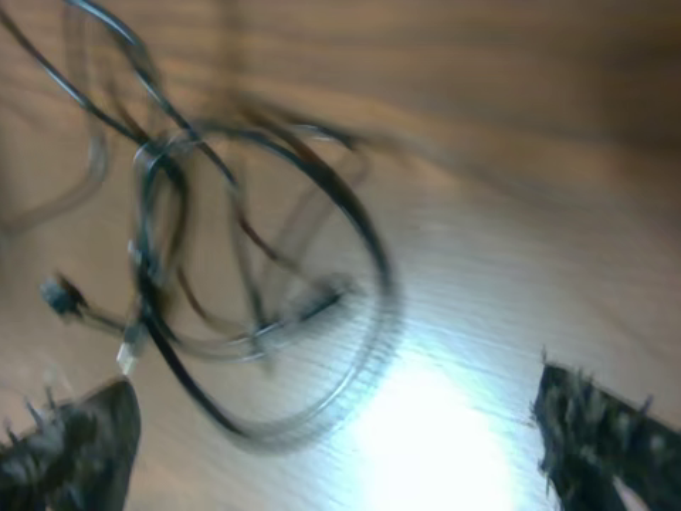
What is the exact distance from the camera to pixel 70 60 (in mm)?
259

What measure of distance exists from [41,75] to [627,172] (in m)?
0.311

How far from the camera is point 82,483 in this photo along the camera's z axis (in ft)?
0.250

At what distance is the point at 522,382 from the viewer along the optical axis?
168mm

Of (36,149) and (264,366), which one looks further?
(36,149)

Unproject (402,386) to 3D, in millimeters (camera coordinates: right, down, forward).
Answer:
(25, 53, 188)

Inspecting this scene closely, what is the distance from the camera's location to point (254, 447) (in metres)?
0.226

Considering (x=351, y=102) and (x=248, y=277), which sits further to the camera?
(x=248, y=277)

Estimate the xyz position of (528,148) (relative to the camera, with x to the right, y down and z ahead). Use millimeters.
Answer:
(64, -37, 159)

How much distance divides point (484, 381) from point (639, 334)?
5.3cm

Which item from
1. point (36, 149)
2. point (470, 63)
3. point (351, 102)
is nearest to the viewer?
point (470, 63)

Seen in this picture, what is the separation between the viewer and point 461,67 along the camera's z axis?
0.543 feet

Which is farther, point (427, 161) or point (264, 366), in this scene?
point (264, 366)

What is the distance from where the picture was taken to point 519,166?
16.1 centimetres

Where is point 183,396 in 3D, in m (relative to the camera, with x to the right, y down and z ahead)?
(-0.085, 0.076, 0.245)

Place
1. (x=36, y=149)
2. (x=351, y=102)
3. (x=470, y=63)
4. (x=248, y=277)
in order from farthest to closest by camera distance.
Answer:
1. (x=36, y=149)
2. (x=248, y=277)
3. (x=351, y=102)
4. (x=470, y=63)

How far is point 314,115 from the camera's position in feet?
0.635

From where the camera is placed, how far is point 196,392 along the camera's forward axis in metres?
0.240

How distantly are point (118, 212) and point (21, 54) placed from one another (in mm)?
128

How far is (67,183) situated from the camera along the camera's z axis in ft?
0.889

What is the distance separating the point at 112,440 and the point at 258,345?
13.6cm

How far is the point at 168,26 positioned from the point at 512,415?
0.233 meters

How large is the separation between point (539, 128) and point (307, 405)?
14.8 centimetres
